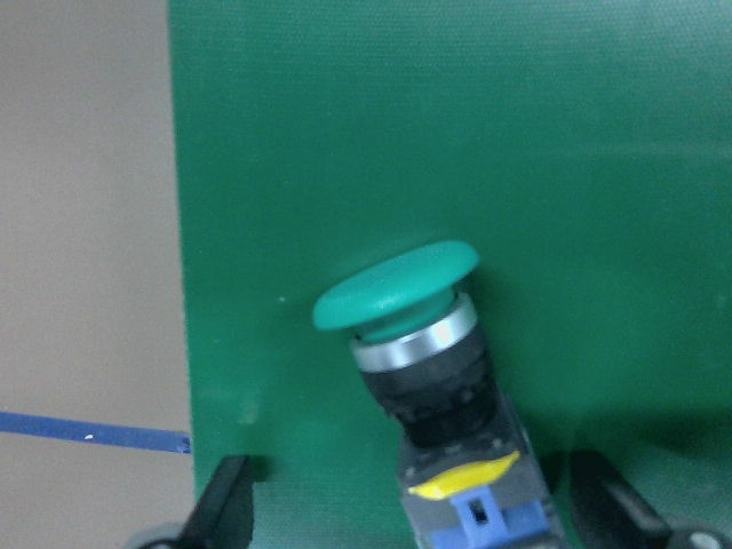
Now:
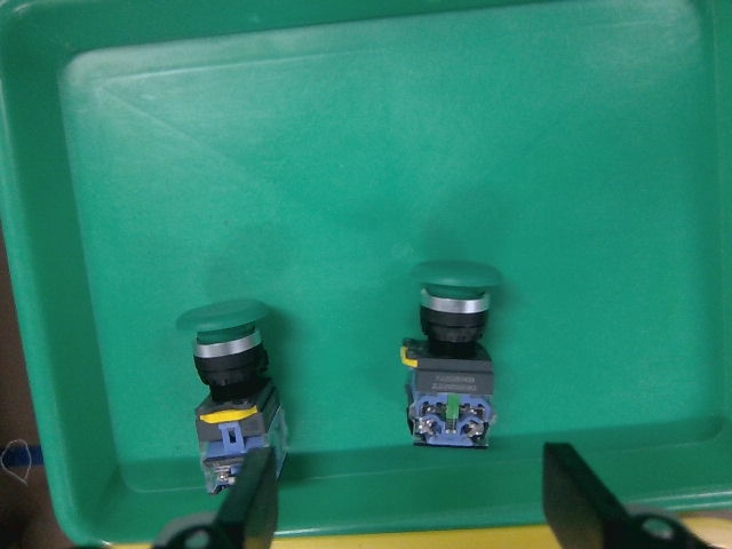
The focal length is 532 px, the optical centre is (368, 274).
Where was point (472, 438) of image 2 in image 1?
out of view
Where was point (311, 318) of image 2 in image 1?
out of view
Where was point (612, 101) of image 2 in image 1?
out of view
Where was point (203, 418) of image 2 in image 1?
moved
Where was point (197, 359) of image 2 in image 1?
moved
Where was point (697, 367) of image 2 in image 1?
out of view
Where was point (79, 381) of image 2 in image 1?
out of view
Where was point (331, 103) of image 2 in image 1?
out of view
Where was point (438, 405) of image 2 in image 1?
out of view
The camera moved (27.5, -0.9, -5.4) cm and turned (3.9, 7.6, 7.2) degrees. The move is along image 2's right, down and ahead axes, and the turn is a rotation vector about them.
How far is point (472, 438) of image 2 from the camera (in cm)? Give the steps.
In image 1: out of view, so can't triangulate
Depth ~ 23.1 cm
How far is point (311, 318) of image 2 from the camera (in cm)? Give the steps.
In image 1: out of view, so can't triangulate
Depth ~ 25.0 cm
